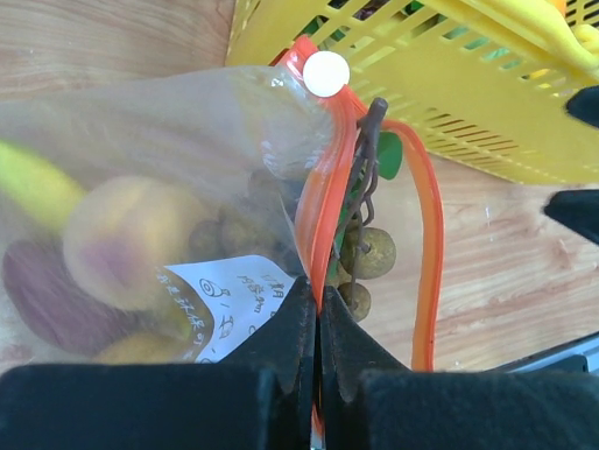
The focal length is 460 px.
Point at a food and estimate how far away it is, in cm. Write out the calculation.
Location: (72, 321)
Edges: (5, 254), (107, 344)
Size in the image = √((107 - 5)² + (344 - 254)²) = 136 px
Real size ≈ 9.1 cm
Distance = focal length × real size / size in the image = 460 × 9.1 / 136 = 30.8 cm
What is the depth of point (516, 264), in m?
0.55
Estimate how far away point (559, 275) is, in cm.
59.0
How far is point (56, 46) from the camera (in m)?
0.32
